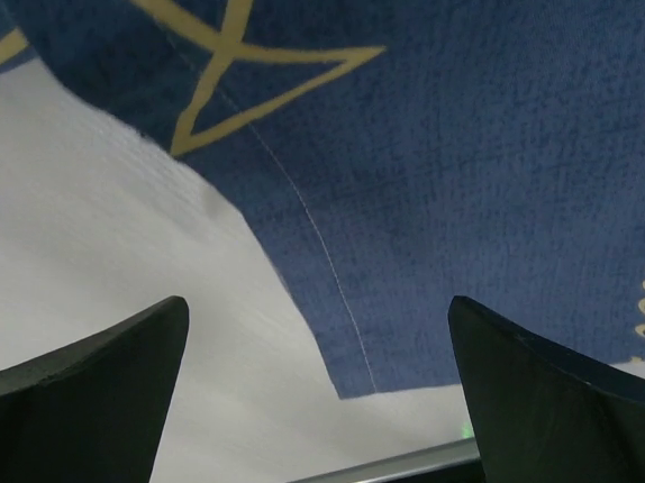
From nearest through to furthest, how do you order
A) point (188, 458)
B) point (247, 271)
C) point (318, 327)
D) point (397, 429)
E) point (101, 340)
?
point (101, 340)
point (247, 271)
point (318, 327)
point (397, 429)
point (188, 458)

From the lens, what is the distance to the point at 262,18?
111 mm

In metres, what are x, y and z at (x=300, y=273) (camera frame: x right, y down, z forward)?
(-0.009, 0.013, 0.180)

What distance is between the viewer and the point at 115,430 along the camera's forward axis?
99mm

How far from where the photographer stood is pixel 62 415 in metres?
0.079

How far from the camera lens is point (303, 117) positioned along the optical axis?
131 mm

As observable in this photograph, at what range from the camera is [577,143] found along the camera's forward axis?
0.437 ft

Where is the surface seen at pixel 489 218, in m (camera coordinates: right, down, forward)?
(0.060, -0.008, 0.157)

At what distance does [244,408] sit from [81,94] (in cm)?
19.7

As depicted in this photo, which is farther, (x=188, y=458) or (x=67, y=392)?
(x=188, y=458)

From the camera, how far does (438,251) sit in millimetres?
166

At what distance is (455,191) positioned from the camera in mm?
149

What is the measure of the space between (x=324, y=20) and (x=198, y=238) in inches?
3.63

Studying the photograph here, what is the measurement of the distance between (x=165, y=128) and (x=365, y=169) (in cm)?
6.4

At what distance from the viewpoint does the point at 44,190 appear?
15.3cm

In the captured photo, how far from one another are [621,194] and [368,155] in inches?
3.44

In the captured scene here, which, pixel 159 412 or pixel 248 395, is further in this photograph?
pixel 248 395

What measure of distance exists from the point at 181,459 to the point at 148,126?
0.273 metres

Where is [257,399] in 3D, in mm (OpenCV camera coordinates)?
(-38, 92, 256)

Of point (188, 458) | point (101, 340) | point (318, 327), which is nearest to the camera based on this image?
point (101, 340)

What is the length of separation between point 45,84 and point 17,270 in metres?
0.092

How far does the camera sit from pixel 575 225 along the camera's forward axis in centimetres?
15.7

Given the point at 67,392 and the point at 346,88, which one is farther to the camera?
the point at 346,88
